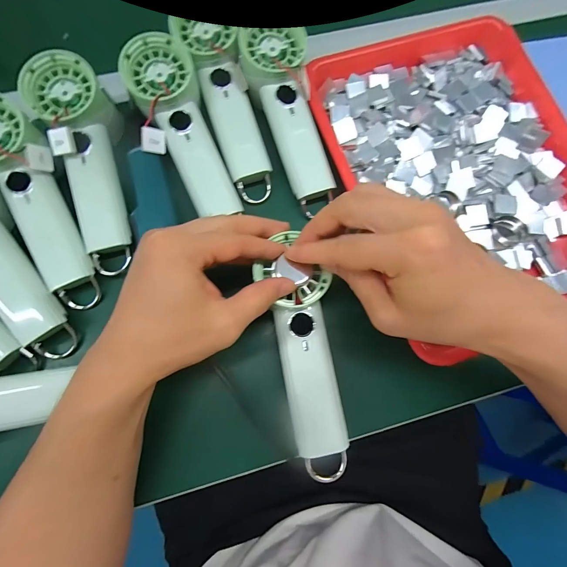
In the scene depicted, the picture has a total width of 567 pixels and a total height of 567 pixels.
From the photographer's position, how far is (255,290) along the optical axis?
8.28 inches

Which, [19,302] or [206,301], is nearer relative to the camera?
[206,301]

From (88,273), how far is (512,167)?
42.4 centimetres

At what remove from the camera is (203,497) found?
0.384 metres

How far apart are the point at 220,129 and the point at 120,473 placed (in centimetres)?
29.6

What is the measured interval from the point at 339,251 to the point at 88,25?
1.028 meters

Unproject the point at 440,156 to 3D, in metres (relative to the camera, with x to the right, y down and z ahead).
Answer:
(0.161, -0.130, 0.310)

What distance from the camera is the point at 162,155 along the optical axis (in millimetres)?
289

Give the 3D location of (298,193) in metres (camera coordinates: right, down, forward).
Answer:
(0.015, -0.087, 0.293)

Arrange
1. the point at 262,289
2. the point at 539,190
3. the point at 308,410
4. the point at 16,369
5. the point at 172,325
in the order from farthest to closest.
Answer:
the point at 539,190, the point at 16,369, the point at 308,410, the point at 262,289, the point at 172,325

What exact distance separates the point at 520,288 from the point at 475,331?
0.040 m

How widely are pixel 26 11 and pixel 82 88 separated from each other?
718mm

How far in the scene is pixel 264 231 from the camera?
0.241 meters

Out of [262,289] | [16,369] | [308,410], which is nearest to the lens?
[262,289]

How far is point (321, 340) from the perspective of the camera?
24.5 cm

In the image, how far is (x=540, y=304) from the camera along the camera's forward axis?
17.9cm

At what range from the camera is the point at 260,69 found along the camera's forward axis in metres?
0.284

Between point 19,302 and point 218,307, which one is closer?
point 218,307

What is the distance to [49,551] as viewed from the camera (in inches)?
7.35

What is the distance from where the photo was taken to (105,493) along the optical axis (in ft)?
0.635

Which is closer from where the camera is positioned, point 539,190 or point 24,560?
point 24,560

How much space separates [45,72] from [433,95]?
1.253ft

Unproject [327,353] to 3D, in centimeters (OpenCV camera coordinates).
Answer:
(3.6, 5.7, 24.6)
